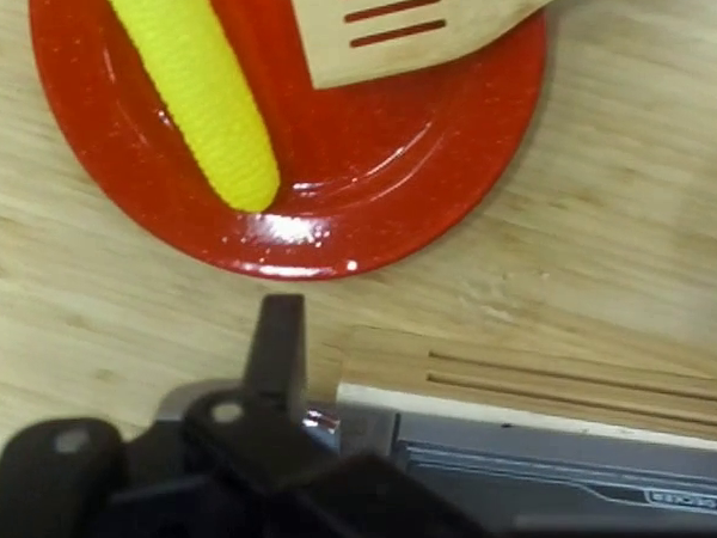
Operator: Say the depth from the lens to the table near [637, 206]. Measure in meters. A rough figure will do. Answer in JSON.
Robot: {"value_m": 0.45}
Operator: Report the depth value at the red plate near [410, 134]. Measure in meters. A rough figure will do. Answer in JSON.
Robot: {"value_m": 0.45}
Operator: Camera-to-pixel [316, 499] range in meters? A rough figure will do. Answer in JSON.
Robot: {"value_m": 0.09}
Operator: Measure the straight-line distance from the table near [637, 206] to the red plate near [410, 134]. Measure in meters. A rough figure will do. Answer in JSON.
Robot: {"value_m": 0.12}
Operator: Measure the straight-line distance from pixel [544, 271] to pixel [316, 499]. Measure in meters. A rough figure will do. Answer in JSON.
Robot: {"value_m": 0.39}
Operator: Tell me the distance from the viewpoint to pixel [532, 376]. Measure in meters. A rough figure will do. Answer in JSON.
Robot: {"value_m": 0.48}
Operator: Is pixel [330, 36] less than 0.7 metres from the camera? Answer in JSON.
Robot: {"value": true}
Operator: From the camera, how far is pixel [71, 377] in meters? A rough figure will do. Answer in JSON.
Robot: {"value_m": 0.54}
